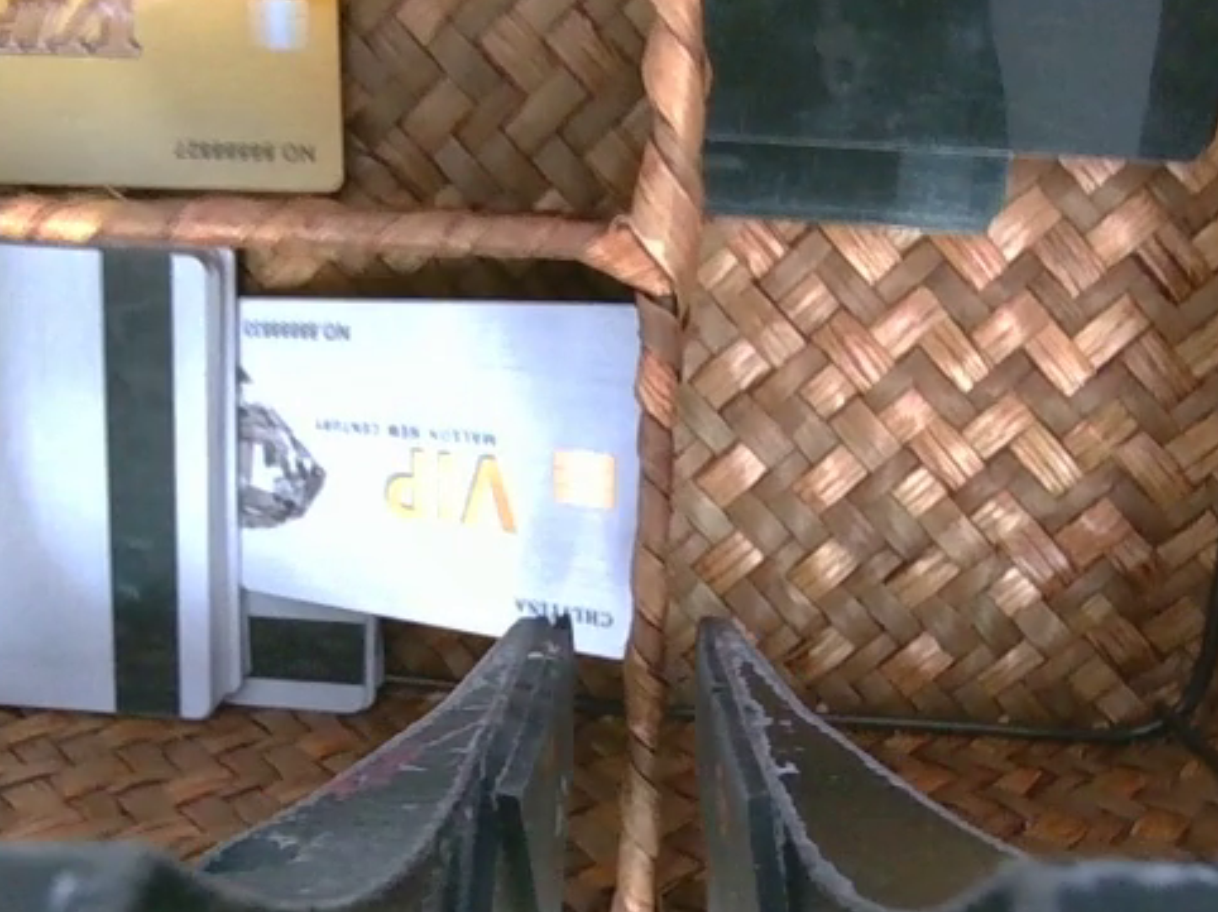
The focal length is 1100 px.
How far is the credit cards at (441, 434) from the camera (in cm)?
18.6
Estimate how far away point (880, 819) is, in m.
0.080
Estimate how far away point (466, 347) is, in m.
0.182
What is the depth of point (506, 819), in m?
0.091
